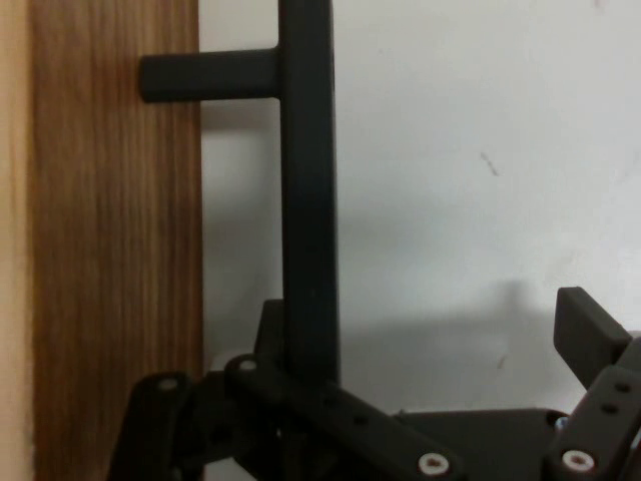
[request] From where this photo was taken, how far away is the handle at (305, 200)? Measure in centimeters.
[reply] 15.1 centimeters
[request] From where this photo was taken, how far away is point (270, 132)? Measure in centimeters.
[reply] 23.5 centimeters
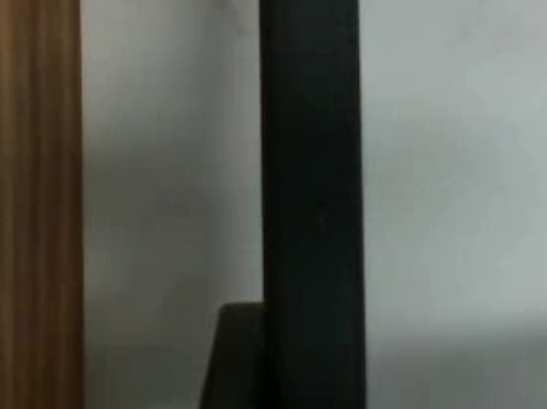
[request] From where this photo was taken, how far away is the black handle at (310, 104)? Measure in centimeters.
[reply] 15.3 centimeters
[request] From where this photo was taken, how far away is point (154, 382)? Measure in centimeters.
[reply] 24.1 centimeters
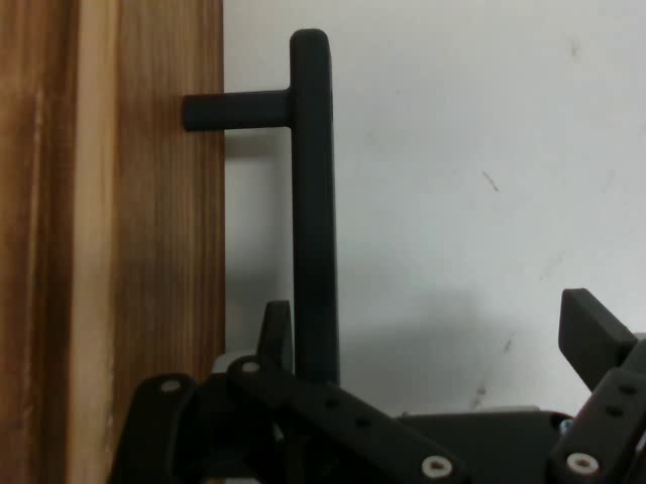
[request] From where this photo was taken, how far away is the handle at (314, 212)? Measure in centimeters.
[reply] 21.2 centimeters
[request] From where this photo was taken, how far away is point (322, 33)? Measure in centimeters.
[reply] 22.4 centimeters
